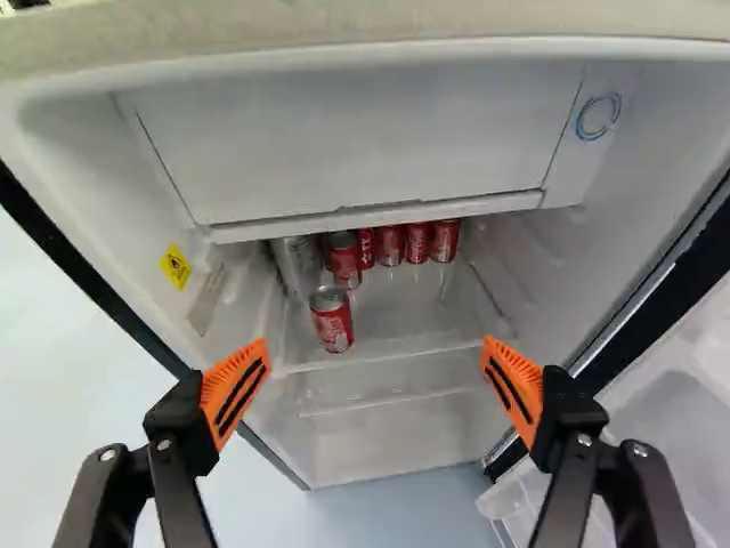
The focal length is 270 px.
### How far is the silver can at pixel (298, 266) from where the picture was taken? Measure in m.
0.453 m

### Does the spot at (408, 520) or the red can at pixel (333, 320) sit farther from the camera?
The spot at (408, 520)

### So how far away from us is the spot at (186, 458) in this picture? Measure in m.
0.099 m

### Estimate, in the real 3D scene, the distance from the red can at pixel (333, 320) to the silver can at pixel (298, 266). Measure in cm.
13.0 cm

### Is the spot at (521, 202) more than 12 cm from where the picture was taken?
Yes

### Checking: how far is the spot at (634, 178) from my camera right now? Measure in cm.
22.6 cm

